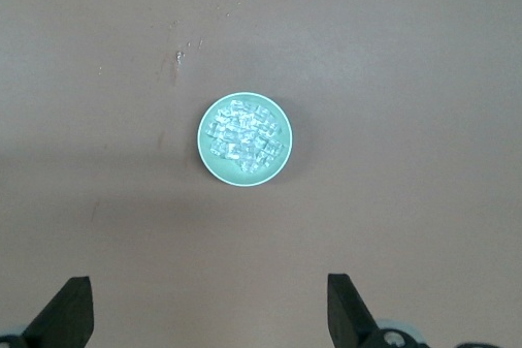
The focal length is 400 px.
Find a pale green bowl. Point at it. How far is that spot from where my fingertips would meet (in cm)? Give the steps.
Where the fingertips would meet: pixel (210, 282), depth ≈ 16.4 cm
Pale green bowl: pixel (226, 170), depth ≈ 60.0 cm
Ahead = object depth − fingertip depth = 60.0 − 16.4 = 43.6 cm
Right of the fingertips ≈ -0.4 cm
Down from the fingertips ≈ -0.9 cm
Distance = √(ahead² + right² + down²) = √(43.6² + (-0.4)² + (-0.9)²) = 43.6 cm
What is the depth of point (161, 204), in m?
0.635
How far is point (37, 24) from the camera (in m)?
0.612
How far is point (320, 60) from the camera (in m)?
0.606
